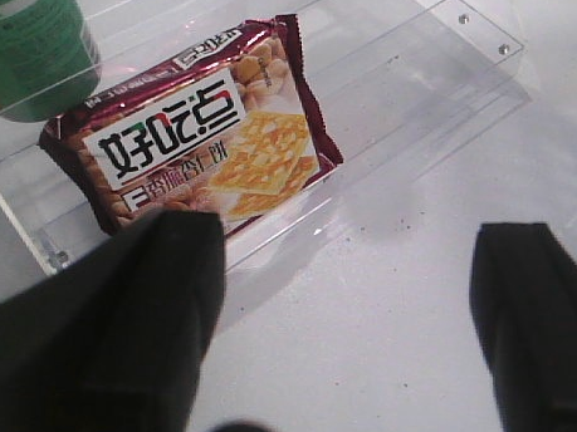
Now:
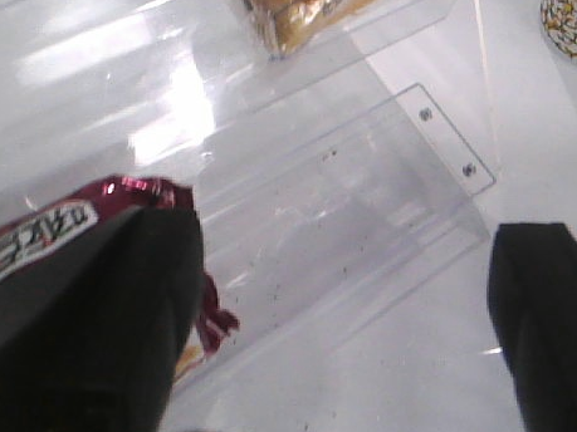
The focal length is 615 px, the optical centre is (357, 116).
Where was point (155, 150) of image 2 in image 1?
hidden
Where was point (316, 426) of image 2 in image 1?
[410, 225]
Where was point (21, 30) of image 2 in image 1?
[163, 10]
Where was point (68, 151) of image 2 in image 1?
hidden
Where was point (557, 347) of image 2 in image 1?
on the gripper
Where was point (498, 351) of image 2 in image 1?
[548, 170]
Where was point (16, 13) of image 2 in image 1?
[158, 0]
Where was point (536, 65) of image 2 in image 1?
out of view
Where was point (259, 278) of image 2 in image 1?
[353, 139]
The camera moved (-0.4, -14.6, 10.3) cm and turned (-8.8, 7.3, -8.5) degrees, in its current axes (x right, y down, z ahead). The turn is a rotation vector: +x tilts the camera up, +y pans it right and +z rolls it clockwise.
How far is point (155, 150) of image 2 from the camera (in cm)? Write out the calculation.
In image 1: hidden, so can't triangulate
Depth ≈ 36.7 cm
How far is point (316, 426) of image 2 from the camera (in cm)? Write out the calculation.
In image 1: (410, 225)
Lens distortion: small
Without the rotation = (410, 225) rotated by (8.8, -7.3, 8.5) degrees = (322, 130)
Disparity in y = 130 - 426 = -296 px
Pixels from centre = 130 - 116 = 14 px
Depth = (focal length · move down - pixels from centre · move ahead) / disparity = (615 · (-14.6) - 14 · 10.3) / (-296) = (-8979 - 144.2) / (-296) = -9123.2 / (-296) = 30.8 cm
